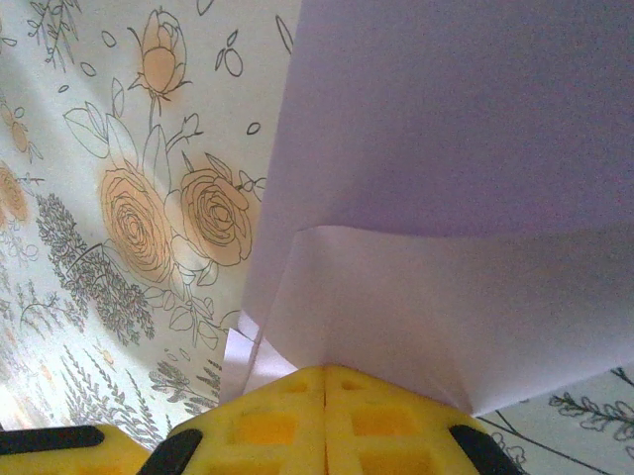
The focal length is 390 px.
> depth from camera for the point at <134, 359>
163 mm
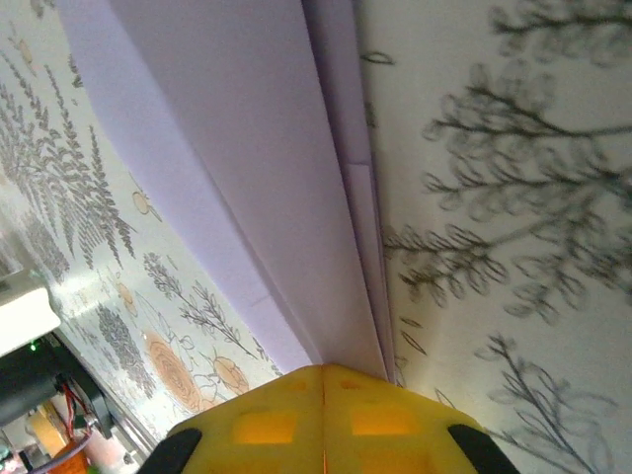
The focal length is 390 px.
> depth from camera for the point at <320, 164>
70 mm
